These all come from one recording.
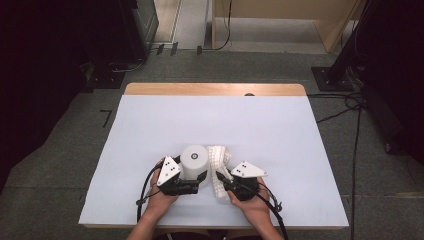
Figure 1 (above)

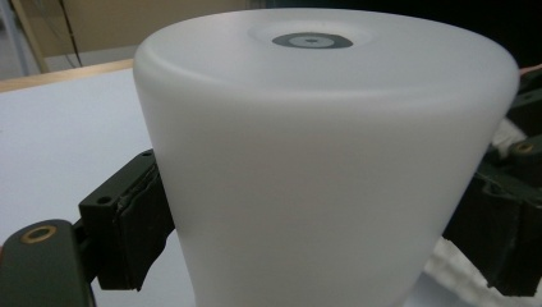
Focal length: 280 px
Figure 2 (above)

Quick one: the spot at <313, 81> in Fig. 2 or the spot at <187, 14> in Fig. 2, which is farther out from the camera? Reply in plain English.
That's the spot at <187, 14> in Fig. 2.
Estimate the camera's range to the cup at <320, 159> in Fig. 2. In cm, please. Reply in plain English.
4.4 cm.
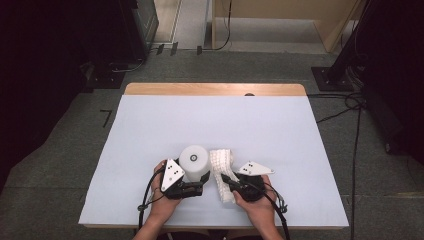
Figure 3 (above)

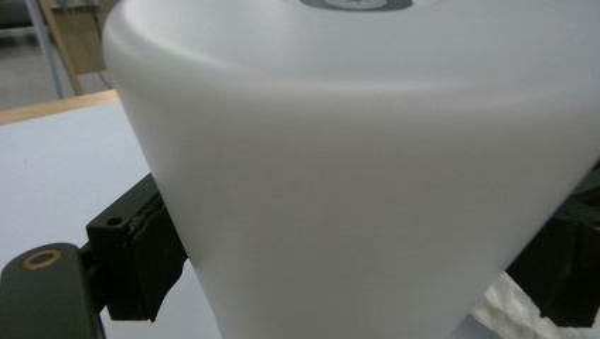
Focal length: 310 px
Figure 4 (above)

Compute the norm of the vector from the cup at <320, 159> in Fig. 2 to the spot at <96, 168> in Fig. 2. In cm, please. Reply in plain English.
approx 22.3 cm
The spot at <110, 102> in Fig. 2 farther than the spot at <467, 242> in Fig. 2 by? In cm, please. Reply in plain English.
I'd say 21.6 cm.
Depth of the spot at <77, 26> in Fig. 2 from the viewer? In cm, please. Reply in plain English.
The camera is 126.3 cm from the spot at <77, 26> in Fig. 2.
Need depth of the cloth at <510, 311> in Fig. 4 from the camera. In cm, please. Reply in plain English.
Looks like 15.4 cm.
